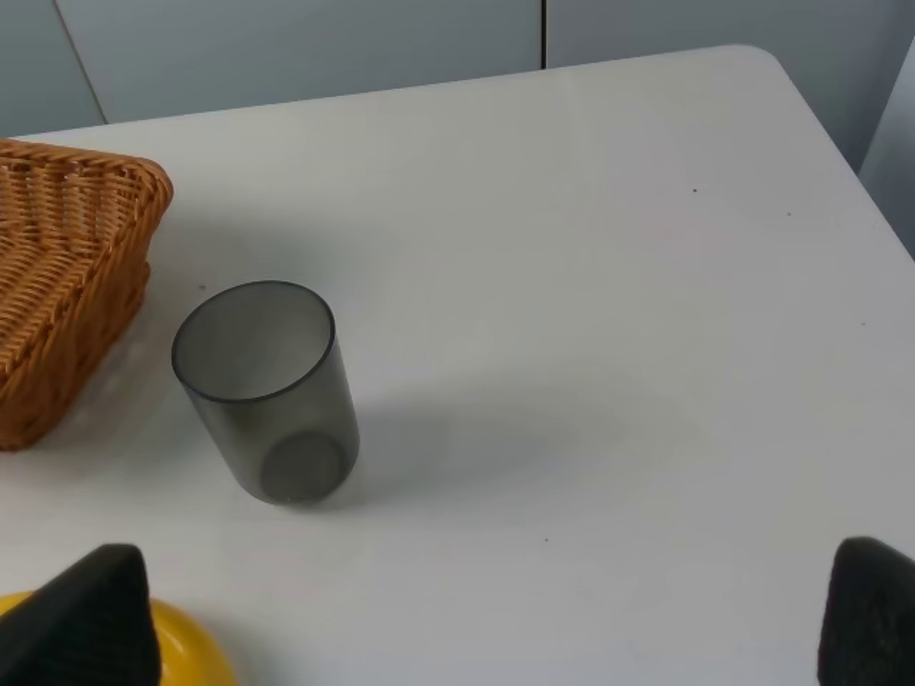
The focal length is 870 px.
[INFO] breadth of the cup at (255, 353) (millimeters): 64
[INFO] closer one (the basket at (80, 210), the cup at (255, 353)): cup
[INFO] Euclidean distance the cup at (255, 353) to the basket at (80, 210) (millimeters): 183
